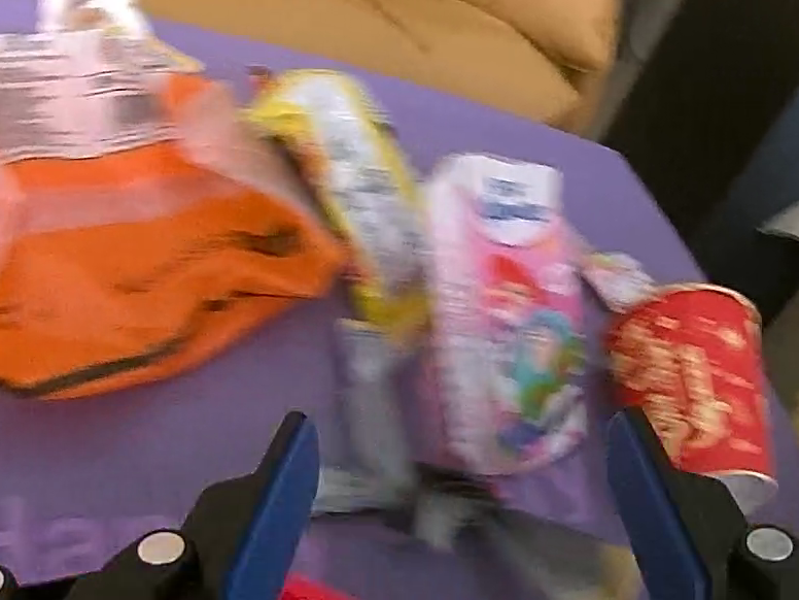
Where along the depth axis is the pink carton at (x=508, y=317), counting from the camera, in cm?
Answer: About 21.8 centimetres from the camera.
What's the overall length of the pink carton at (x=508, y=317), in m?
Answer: About 0.117 metres.
